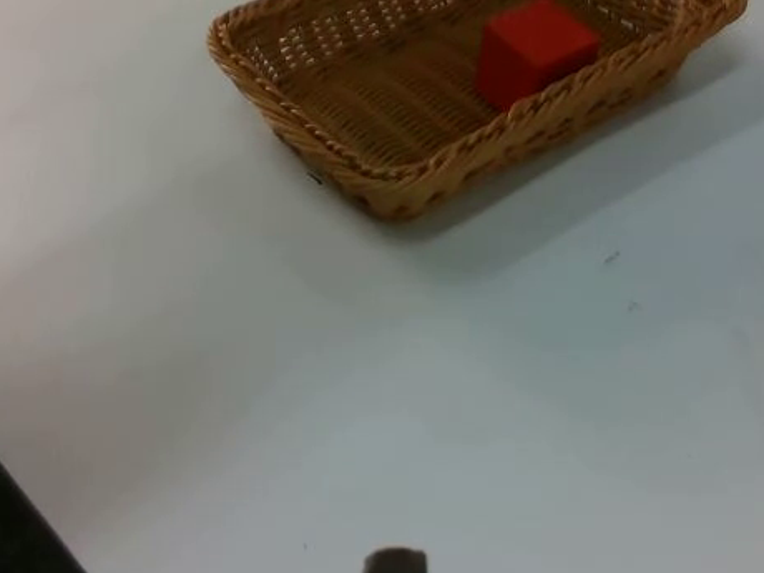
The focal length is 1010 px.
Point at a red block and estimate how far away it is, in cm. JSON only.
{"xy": [535, 42], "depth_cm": 57.9}
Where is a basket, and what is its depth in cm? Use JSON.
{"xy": [354, 58], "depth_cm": 65.8}
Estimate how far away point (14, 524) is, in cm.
134.7
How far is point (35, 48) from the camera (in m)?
0.717
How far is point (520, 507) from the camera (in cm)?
45.2
